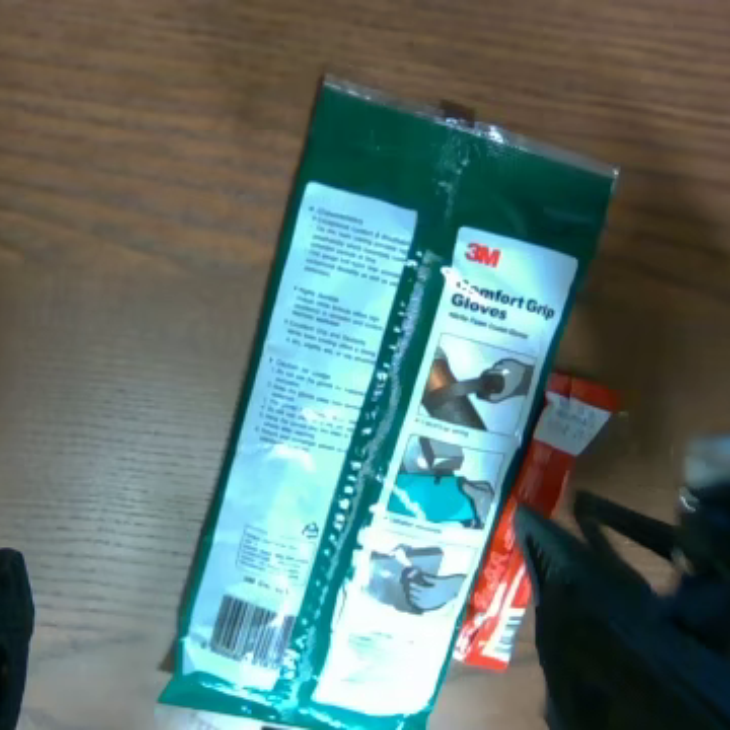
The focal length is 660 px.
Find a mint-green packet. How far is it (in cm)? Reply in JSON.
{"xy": [443, 220], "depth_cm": 29.0}
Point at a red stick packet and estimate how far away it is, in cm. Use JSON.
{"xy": [578, 398], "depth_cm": 31.2}
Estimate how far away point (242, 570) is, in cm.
31.2
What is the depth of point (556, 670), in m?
0.091
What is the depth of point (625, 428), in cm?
32.4
